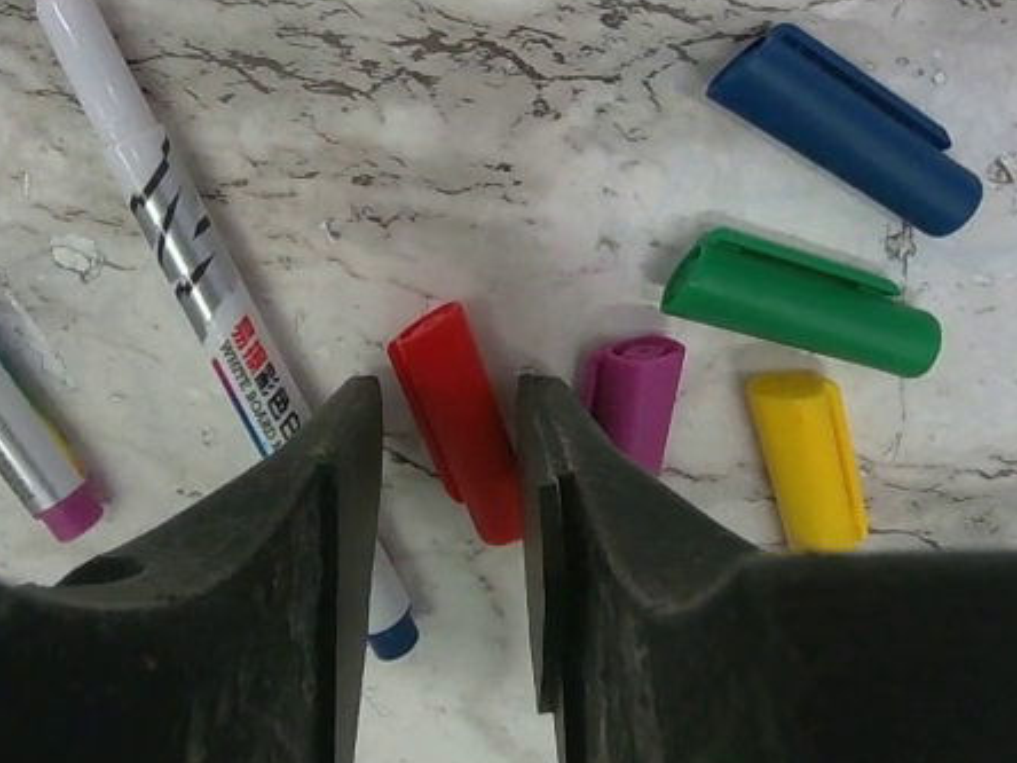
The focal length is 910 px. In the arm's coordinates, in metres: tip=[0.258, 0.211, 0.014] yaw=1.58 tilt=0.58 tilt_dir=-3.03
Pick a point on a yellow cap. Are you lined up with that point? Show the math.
Yellow cap: pixel (800, 425)
Spot straight below the gripper: (450, 392)
Offset right in the picture ~ 0.056 m
Offset up in the picture ~ -0.003 m
Picture right, in the arm's axes = (cos(yaw), sin(yaw)) = (cos(1.58), sin(1.58)) = (-0.009, 1.000)
Picture up, in the arm's axes = (-sin(yaw), cos(yaw)) = (-1.000, -0.009)
Move = offset right * picture right + offset up * picture up = 0.056 * (-0.009, 1.000) + (-0.003) * (-1.000, -0.009) = (0.002, 0.056) m
Goal = tip + move = (0.258, 0.211) + (0.002, 0.056) = (0.260, 0.267) m
Length of the move = sqrt(0.002**2 + 0.056**2) = 0.056 m
Lined up (within 0.02 m)? 0.056 >= 0.02, so no
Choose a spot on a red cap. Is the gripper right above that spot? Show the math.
Red cap: pixel (434, 356)
Spot straight below the gripper: (450, 392)
Offset right in the picture ~ -0.002 m
Offset up in the picture ~ 0.008 m
Picture right, in the arm's axes = (cos(yaw), sin(yaw)) = (cos(1.58), sin(1.58)) = (-0.009, 1.000)
Picture up, in the arm's axes = (-sin(yaw), cos(yaw)) = (-1.000, -0.009)
Move = offset right * picture right + offset up * picture up = -0.002 * (-0.009, 1.000) + 0.008 * (-1.000, -0.009) = (-0.008, -0.002) m
Goal = tip + move = (0.258, 0.211) + (-0.008, -0.002) = (0.250, 0.209) m
Length of the move = sqrt((-0.008)**2 + (-0.002)**2) = 0.008 m
Lined up (within 0.02 m)? 0.008 < 0.02, so yes
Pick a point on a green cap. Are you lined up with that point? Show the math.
Green cap: pixel (740, 282)
Spot straight below the gripper: (450, 392)
Offset right in the picture ~ 0.044 m
Offset up in the picture ~ 0.022 m
Picture right, in the arm's axes = (cos(yaw), sin(yaw)) = (cos(1.58), sin(1.58)) = (-0.009, 1.000)
Picture up, in the arm's axes = (-sin(yaw), cos(yaw)) = (-1.000, -0.009)
Move = offset right * picture right + offset up * picture up = 0.044 * (-0.009, 1.000) + 0.022 * (-1.000, -0.009) = (-0.022, 0.044) m
Goal = tip + move = (0.258, 0.211) + (-0.022, 0.044) = (0.236, 0.255) m
Length of the move = sqrt((-0.022)**2 + 0.044**2) = 0.049 m
Lined up (within 0.02 m)? 0.049 >= 0.02, so no
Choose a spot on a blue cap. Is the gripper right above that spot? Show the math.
Blue cap: pixel (791, 83)
Spot straight below the gripper: (450, 392)
Offset right in the picture ~ 0.048 m
Offset up in the picture ~ 0.051 m
Picture right, in the arm's axes = (cos(yaw), sin(yaw)) = (cos(1.58), sin(1.58)) = (-0.009, 1.000)
Picture up, in the arm's axes = (-sin(yaw), cos(yaw)) = (-1.000, -0.009)
Move = offset right * picture right + offset up * picture up = 0.048 * (-0.009, 1.000) + 0.051 * (-1.000, -0.009) = (-0.051, 0.048) m
Goal = tip + move = (0.258, 0.211) + (-0.051, 0.048) = (0.207, 0.259) m
Length of the move = sqrt((-0.051)**2 + 0.048**2) = 0.070 m
Lined up (within 0.02 m)? 0.070 >= 0.02, so no
